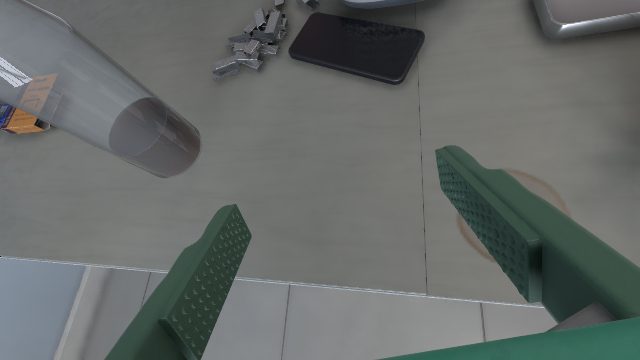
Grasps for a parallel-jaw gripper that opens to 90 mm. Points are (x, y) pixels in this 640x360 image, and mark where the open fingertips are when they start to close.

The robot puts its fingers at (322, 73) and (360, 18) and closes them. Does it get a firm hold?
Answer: Yes

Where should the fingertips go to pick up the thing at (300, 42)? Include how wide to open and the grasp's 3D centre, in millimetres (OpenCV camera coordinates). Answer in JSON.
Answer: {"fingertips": [[334, 77], [369, 19]], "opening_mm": 90, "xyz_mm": [38, -156, 337]}

